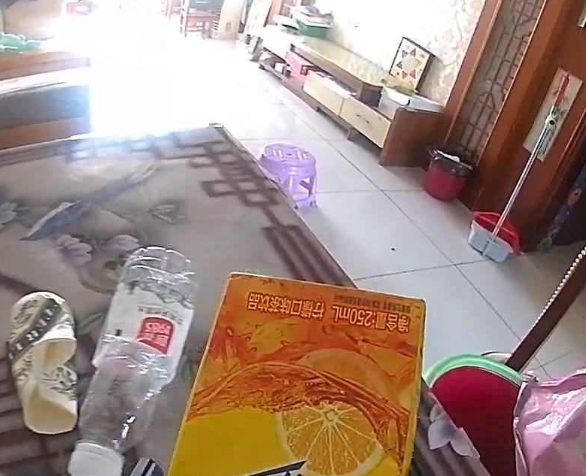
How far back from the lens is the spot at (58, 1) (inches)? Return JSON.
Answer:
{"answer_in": 101.6}
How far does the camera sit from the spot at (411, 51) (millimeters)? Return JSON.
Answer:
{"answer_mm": 2744}
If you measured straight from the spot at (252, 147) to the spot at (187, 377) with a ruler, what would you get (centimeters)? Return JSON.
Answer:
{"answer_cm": 219.5}
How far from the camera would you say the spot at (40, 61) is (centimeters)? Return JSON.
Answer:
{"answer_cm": 162.1}
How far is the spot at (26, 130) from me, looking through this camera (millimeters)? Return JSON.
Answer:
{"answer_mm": 1748}
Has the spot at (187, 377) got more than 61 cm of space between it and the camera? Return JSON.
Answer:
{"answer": false}
